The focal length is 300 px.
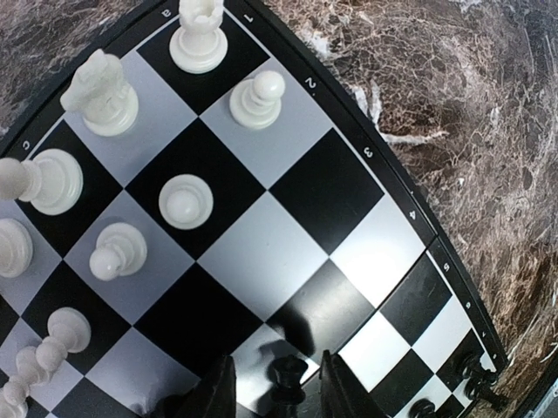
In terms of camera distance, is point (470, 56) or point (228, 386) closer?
point (228, 386)

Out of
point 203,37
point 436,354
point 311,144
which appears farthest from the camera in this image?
point 436,354

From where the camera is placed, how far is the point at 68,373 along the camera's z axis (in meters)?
0.081

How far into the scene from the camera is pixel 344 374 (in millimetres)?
76

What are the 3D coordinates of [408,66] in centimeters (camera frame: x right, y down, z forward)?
(6.6, -6.9, 12.3)

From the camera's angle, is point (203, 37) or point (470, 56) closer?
point (203, 37)

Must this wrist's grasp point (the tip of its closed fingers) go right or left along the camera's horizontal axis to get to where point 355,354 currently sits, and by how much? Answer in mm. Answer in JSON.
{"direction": "right", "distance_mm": 31}

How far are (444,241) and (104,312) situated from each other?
135 millimetres

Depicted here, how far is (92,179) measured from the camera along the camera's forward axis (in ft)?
0.263

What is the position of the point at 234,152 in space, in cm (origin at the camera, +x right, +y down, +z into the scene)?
(-1.1, -1.8, 9.1)

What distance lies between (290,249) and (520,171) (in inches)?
6.85

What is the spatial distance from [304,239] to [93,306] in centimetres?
7.4

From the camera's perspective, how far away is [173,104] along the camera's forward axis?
0.085 meters

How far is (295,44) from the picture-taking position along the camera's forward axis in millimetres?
93

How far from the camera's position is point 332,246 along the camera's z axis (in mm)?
101

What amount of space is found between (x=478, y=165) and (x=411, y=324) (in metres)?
0.095

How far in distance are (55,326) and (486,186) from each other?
21.0 cm

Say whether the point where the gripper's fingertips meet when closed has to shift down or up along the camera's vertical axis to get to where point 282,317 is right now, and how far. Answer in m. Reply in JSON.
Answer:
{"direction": "up", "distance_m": 0.017}

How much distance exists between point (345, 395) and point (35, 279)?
0.335ft

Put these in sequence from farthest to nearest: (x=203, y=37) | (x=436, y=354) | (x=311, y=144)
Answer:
(x=436, y=354) > (x=311, y=144) > (x=203, y=37)

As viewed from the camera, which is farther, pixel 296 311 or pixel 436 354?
pixel 436 354

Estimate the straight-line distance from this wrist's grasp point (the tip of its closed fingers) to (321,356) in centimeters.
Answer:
2.0

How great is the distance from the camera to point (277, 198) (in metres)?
0.095

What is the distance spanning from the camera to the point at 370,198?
0.340ft

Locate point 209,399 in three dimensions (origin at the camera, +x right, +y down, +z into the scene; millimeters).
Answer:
(-16, 49, 66)

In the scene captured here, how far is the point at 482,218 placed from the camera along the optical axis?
14.2 centimetres

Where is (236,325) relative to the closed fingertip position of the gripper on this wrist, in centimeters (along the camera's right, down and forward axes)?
(-1.4, -1.5, 0.3)
